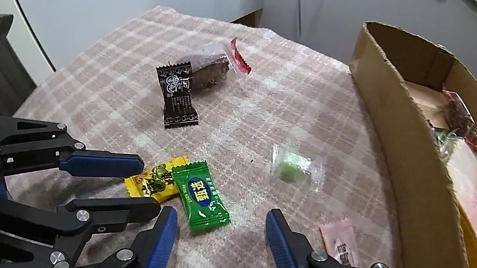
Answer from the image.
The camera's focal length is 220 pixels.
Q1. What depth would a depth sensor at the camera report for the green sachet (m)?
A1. 0.126 metres.

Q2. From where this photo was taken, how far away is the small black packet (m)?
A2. 0.162 metres.

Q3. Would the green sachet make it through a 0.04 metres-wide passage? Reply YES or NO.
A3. YES.

